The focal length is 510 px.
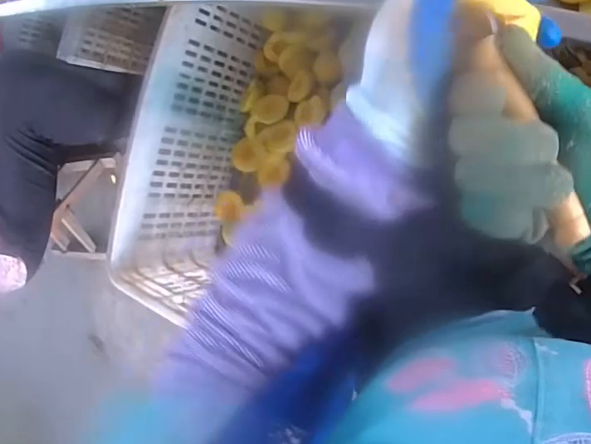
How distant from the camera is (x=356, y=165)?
26.1 cm

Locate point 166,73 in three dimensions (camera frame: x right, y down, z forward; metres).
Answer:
(-0.210, -0.226, 0.758)

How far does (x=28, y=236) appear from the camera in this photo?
0.851 metres

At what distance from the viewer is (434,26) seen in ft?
0.783

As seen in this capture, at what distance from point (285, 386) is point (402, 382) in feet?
0.204

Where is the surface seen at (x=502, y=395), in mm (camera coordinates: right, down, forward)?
(94, 82, 214)

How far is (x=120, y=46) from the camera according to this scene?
1.027 m

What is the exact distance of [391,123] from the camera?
255 mm

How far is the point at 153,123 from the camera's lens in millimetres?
771

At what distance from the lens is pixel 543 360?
0.228 meters

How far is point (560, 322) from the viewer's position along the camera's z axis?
0.425 m

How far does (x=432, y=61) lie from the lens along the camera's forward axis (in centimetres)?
24.3

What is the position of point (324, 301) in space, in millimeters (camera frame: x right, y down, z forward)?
(16, 47, 300)
